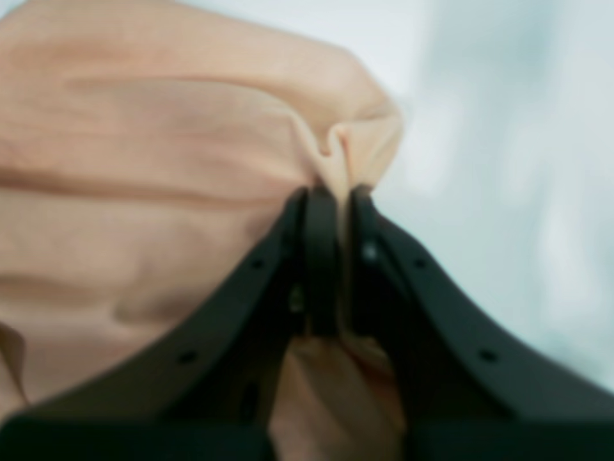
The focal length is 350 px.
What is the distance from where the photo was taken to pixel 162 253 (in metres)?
0.131

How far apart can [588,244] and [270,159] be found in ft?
0.346

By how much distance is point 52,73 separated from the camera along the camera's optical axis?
13.9 cm

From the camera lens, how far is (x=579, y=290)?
0.097m

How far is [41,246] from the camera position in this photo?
0.447ft

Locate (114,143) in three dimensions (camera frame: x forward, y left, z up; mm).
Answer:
(137, 71, 33)

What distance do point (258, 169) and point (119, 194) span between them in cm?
5.3

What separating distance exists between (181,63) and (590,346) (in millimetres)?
163

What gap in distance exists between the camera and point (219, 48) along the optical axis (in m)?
0.128

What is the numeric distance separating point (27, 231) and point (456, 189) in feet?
0.504

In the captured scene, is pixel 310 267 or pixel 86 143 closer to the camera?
pixel 310 267

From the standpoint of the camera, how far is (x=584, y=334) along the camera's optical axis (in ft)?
0.312

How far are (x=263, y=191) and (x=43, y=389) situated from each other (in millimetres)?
105

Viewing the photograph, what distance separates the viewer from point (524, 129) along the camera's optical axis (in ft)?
0.348

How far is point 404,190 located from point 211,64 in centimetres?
8.2

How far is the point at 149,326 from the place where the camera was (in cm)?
12.9

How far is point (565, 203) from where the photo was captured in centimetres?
10.1

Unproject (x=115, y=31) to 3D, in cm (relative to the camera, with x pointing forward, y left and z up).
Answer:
(13.3, 6.9, 7.2)

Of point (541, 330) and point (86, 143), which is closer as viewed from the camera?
point (541, 330)

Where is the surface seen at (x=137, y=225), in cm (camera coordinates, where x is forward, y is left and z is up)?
(13.2, 6.0, 0.2)

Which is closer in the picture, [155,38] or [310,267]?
[310,267]
